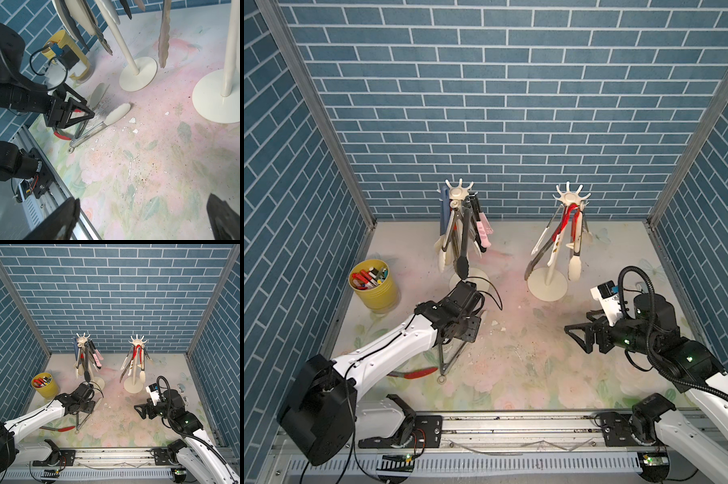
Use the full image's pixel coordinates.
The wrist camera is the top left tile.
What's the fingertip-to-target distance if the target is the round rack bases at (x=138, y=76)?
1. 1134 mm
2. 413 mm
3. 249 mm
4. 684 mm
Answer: 2.
